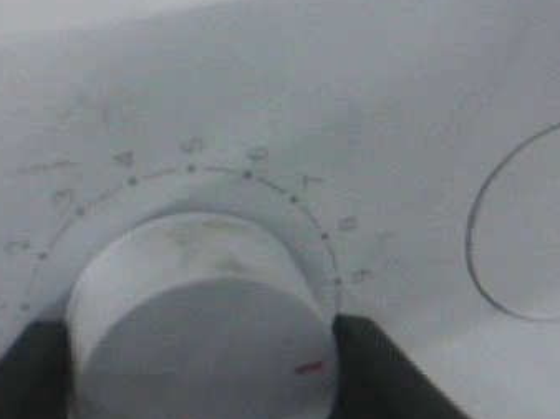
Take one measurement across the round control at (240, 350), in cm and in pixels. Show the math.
Actual size: about 3.4 cm
Edges: (74, 362), (334, 344)
Size in the image = sqrt((334 - 74)^2 + (362 - 344)^2) = 261 px
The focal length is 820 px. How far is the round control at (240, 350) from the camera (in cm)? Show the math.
Distance from the camera = focal length * actual size / size in the image = 820 * 3.4 / 261 = 10.7 cm
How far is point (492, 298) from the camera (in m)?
0.14
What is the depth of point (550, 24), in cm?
12.0
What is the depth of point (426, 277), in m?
0.13
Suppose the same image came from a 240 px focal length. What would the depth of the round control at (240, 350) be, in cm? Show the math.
Distance from the camera = focal length * actual size / size in the image = 240 * 3.4 / 261 = 3.1 cm
